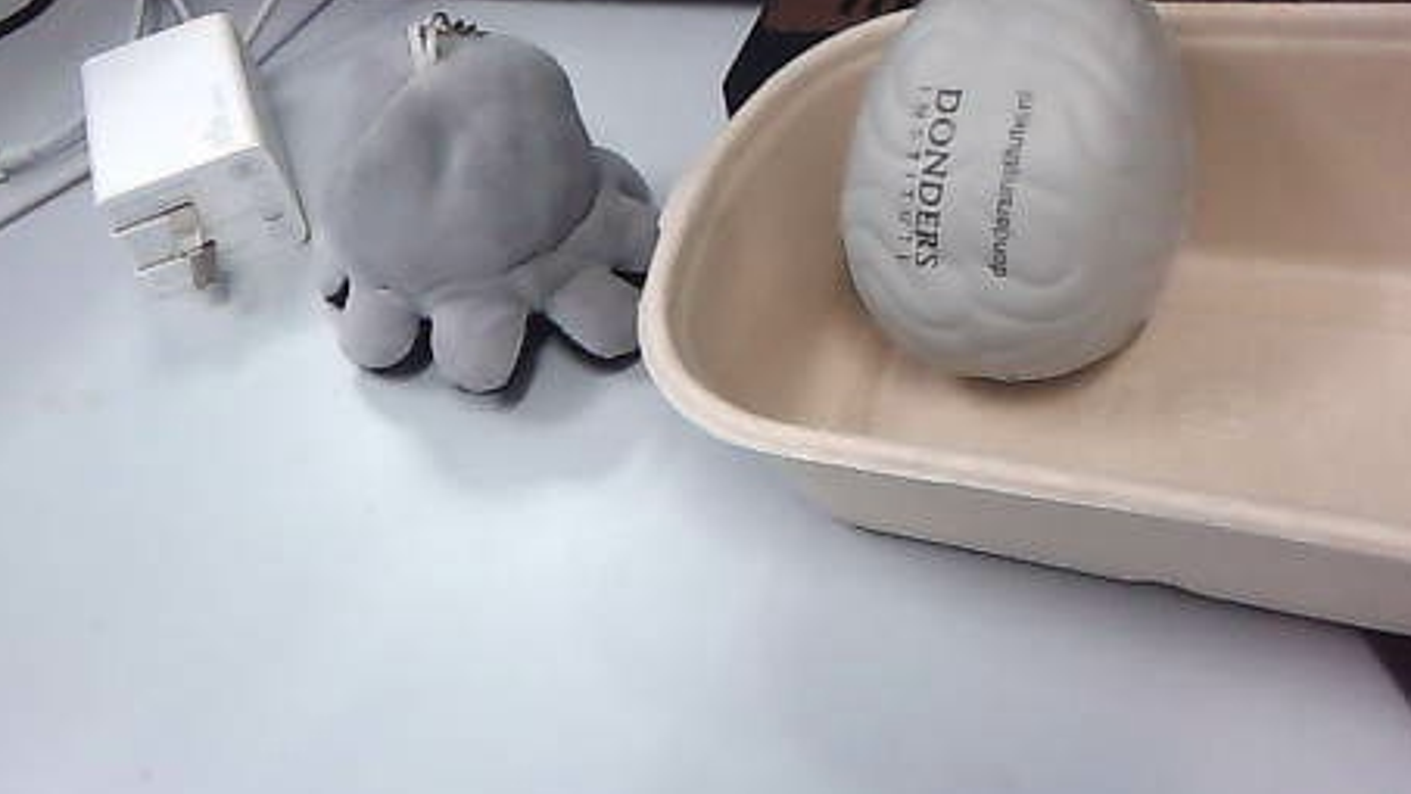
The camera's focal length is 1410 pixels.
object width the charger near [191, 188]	4.5 cm
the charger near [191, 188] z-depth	34.1 cm
